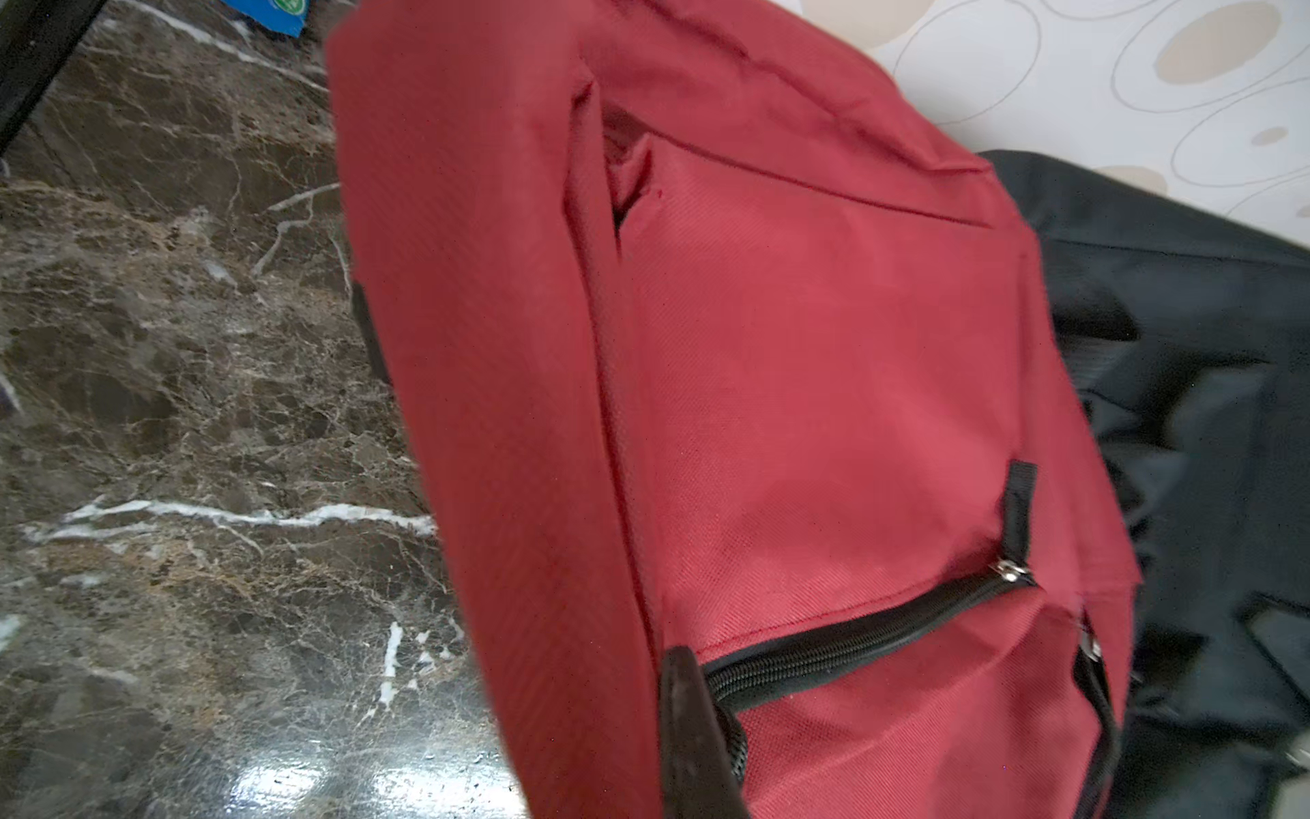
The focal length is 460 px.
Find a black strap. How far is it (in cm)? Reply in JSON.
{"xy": [1021, 479], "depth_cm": 20.8}
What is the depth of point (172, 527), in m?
0.218
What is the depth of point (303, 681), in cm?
23.3
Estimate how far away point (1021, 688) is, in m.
0.187
